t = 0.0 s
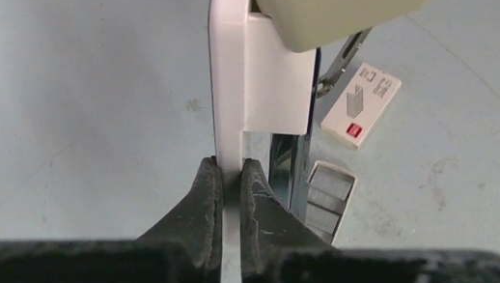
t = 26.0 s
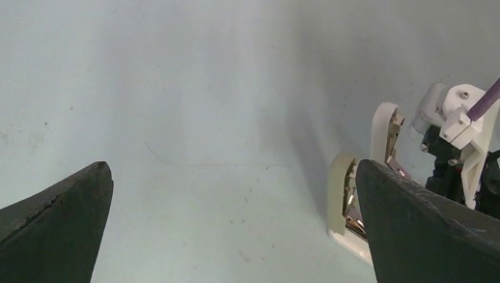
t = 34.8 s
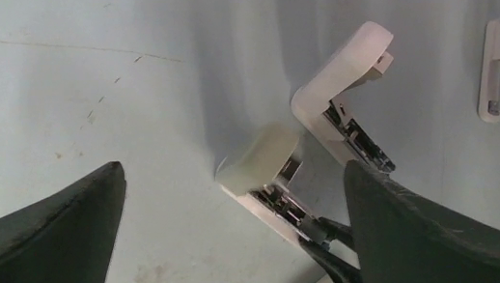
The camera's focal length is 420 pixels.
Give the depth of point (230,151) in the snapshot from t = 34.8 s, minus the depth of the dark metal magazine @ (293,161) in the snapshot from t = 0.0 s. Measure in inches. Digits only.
6.3
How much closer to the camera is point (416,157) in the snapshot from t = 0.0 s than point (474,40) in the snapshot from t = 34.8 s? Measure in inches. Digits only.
5.4
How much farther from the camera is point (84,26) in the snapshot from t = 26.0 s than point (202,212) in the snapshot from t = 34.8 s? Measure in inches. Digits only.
9.3
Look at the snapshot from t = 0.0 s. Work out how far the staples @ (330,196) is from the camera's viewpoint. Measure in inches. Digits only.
11.1
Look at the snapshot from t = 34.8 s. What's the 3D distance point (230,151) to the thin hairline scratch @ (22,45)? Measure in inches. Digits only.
5.8
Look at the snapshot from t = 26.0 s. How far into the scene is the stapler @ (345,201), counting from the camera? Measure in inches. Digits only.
15.1
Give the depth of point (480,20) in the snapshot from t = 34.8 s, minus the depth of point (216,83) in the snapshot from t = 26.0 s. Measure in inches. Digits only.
-3.7
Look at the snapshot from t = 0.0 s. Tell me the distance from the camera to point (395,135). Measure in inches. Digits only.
11.4
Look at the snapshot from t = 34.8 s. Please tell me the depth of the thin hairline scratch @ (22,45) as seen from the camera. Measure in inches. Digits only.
9.1
